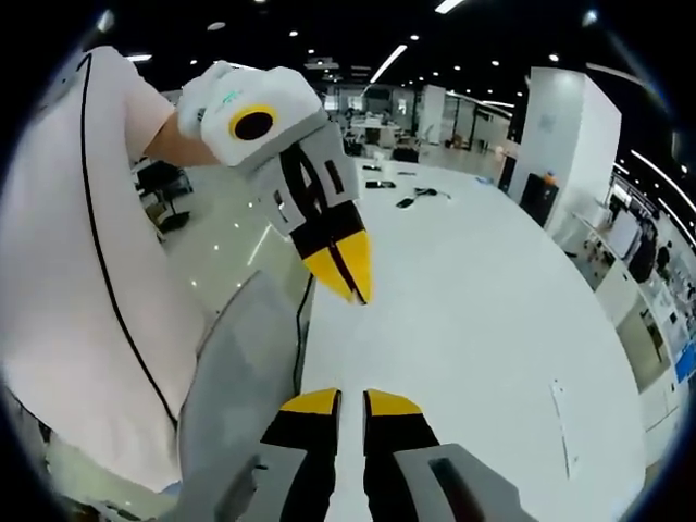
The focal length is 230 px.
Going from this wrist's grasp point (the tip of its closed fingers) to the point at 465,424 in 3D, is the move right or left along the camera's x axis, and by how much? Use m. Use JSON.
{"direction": "right", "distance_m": 0.206}

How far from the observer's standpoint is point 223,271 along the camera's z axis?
213.9cm

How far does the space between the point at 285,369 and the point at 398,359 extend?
222 mm

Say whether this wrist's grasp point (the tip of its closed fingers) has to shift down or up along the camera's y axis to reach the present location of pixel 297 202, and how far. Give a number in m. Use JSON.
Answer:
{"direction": "up", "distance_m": 0.111}

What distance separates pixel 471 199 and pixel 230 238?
260.7 centimetres

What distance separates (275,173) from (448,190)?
126.2cm

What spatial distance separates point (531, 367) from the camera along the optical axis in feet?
1.296

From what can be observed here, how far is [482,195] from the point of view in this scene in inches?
46.92

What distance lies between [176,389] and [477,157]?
23.189 ft

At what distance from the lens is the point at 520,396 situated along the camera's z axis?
347mm

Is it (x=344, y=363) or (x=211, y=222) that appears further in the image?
(x=211, y=222)

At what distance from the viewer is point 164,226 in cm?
267.4

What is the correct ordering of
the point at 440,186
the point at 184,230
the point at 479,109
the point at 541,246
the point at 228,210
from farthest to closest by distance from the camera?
the point at 479,109 > the point at 228,210 > the point at 184,230 > the point at 440,186 > the point at 541,246

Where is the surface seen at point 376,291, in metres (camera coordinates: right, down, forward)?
(0.069, 0.029, 0.565)

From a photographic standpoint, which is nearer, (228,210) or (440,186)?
(440,186)

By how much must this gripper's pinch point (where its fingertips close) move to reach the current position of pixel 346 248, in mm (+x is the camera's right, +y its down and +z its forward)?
(-13, -77, 28)

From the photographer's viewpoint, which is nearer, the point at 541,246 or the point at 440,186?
the point at 541,246

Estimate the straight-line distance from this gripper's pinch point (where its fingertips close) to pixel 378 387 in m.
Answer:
0.301

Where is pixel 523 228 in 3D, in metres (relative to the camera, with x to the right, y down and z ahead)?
(0.901, -0.266, 0.913)

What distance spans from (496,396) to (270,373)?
449mm

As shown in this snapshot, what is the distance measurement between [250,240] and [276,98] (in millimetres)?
2704

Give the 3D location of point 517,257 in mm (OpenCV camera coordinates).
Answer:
(654, -90, 717)

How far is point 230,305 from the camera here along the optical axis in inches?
13.32

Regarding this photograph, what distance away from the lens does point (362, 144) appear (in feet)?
15.493

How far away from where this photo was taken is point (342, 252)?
0.156m

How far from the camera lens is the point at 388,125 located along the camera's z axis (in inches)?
178.02

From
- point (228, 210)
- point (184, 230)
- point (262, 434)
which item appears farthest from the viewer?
point (228, 210)
